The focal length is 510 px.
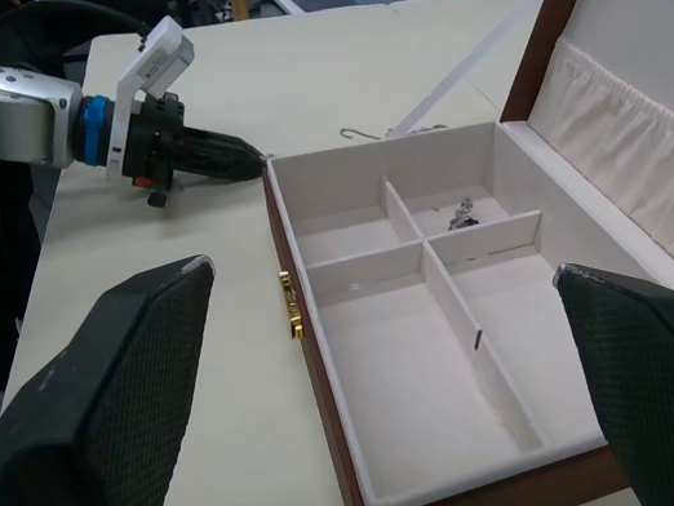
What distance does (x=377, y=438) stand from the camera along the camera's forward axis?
235 mm

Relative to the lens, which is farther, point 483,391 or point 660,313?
point 483,391

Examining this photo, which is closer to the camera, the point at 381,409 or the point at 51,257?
the point at 381,409

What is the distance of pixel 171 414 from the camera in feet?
0.259

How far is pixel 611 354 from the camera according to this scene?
0.083 m

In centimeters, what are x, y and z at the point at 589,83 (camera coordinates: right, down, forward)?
(15.3, -10.2, 29.6)

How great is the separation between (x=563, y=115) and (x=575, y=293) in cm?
25.9

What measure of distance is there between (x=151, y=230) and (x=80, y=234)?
5.0cm

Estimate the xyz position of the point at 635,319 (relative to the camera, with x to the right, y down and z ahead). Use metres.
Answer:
(0.045, 0.010, 0.075)

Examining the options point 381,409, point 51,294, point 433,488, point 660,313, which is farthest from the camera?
point 51,294

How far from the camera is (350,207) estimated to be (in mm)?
339

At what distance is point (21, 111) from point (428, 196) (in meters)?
0.269

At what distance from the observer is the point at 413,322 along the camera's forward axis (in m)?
0.280

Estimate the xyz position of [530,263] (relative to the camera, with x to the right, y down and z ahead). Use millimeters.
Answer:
(119, 7, 307)

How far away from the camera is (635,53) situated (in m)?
0.265

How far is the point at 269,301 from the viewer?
11.93 inches

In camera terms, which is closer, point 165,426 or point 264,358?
point 165,426

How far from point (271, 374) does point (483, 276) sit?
0.446ft

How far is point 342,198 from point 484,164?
10.1 cm

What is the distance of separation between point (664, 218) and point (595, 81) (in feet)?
0.303

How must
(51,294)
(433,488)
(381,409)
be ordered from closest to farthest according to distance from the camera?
(433,488) → (381,409) → (51,294)

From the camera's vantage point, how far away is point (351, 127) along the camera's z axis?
17.51 inches

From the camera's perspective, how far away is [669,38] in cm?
24.7
